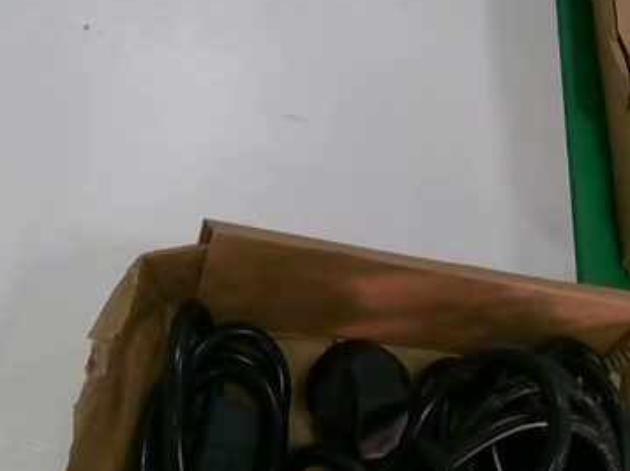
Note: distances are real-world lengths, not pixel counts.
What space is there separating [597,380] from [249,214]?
5.89 inches

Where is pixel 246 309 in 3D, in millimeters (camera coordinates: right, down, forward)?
(-25, 27, 255)

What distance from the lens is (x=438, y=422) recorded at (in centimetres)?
22.9

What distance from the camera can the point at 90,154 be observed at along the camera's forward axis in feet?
0.908

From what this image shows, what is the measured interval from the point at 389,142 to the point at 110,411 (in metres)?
0.173

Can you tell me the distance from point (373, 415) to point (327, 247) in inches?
2.32

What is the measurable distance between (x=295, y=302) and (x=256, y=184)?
64 mm

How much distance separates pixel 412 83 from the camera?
13.30 inches

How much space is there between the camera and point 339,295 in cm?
24.8

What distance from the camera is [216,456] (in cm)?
23.2

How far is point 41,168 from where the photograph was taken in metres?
0.269

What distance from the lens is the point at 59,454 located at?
231 mm

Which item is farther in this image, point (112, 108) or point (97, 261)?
point (112, 108)

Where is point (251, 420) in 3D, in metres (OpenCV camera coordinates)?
(-0.022, 0.065, 0.240)

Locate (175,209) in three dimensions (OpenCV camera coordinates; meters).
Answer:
(-0.055, -0.010, 0.277)

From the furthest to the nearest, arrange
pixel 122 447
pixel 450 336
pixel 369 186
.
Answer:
1. pixel 369 186
2. pixel 450 336
3. pixel 122 447

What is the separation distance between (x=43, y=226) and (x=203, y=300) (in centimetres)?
6.7

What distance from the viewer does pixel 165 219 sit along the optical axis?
0.274m

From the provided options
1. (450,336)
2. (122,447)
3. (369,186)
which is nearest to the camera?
(122,447)

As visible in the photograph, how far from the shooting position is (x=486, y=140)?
13.26 inches

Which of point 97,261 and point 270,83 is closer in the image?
point 97,261

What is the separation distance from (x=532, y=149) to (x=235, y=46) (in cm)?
15.2

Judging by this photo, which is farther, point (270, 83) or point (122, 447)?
point (270, 83)
